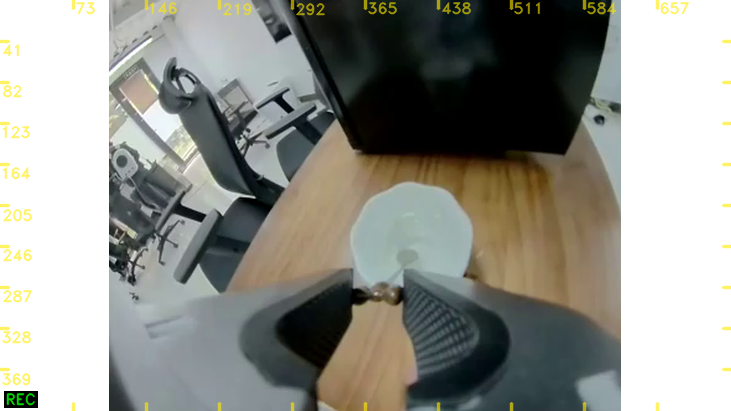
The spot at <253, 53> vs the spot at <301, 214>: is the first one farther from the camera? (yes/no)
yes

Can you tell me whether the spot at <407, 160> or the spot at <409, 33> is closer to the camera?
spot at <409, 33>

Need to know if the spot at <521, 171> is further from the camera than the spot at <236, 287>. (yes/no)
no

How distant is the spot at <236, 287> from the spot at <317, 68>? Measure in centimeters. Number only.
39.0

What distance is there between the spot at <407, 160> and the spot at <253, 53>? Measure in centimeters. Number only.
336.4

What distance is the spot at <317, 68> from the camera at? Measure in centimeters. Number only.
22.2

